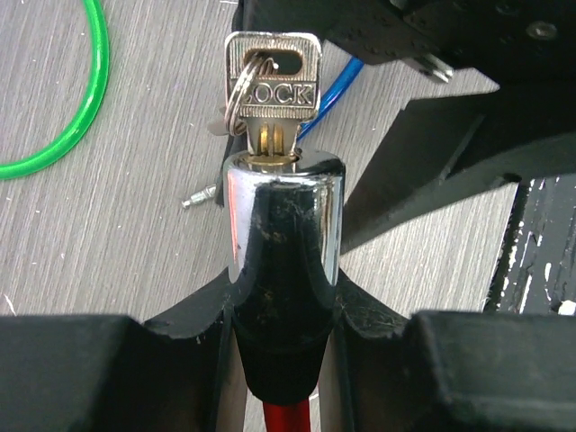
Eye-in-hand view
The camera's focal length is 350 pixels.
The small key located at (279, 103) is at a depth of 6.7 cm.
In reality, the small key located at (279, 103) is 1.8 cm wide.
